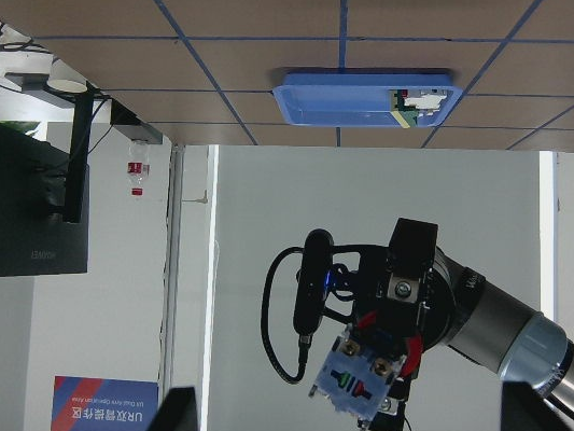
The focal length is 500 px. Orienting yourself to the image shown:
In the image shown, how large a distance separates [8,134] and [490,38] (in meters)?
0.97

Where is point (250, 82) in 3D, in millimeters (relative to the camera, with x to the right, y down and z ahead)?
(-68, -247, 935)

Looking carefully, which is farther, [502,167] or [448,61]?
[502,167]

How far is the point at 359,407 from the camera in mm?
330

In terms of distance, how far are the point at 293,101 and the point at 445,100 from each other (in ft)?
0.97

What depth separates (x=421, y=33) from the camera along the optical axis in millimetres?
706

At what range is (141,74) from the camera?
921 mm

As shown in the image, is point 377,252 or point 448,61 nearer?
point 377,252

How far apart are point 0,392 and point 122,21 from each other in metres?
2.62

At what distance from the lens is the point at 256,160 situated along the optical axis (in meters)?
2.60

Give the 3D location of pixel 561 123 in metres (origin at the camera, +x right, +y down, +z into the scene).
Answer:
(0.623, -0.209, 1.109)

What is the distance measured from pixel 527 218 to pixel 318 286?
2274mm

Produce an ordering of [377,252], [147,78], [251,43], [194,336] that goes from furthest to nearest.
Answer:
1. [194,336]
2. [147,78]
3. [251,43]
4. [377,252]

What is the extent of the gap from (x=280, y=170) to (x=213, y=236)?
0.48 m

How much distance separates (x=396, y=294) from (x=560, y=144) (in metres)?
1.22

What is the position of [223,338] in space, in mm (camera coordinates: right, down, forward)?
(-320, 623, 2550)

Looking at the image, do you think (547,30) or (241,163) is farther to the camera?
(241,163)

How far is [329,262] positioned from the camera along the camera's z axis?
0.42 metres

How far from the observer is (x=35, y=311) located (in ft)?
8.82

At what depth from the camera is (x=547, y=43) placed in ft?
2.35

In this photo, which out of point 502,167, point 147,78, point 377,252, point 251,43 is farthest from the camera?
point 502,167

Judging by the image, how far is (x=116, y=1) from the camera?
0.66 m

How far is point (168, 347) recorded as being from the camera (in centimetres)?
141.9
